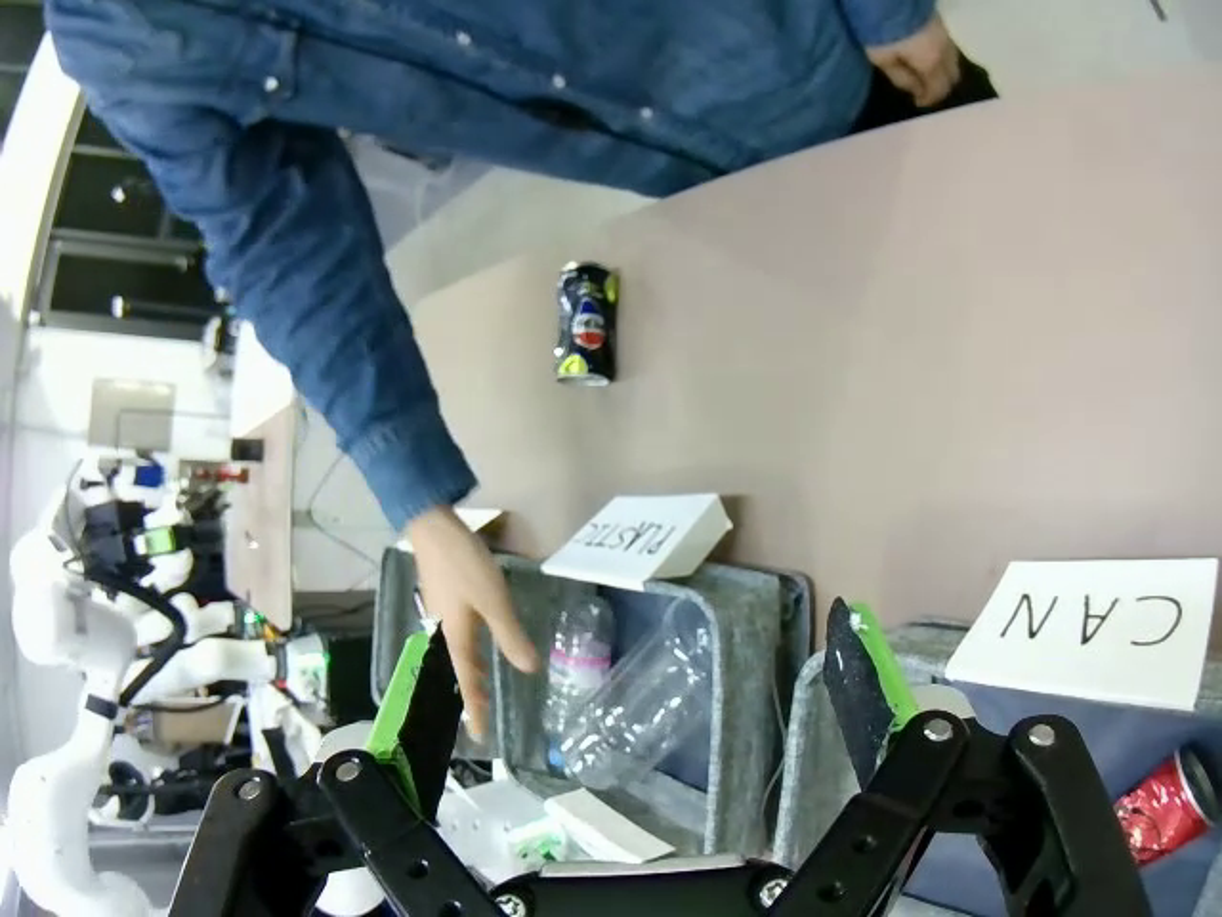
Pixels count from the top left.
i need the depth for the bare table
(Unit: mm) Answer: 418 mm.
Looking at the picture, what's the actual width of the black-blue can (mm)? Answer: 54 mm.
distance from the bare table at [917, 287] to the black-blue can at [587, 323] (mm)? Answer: 312 mm.
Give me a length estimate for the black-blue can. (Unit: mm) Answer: 115 mm.
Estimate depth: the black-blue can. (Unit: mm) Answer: 634 mm.
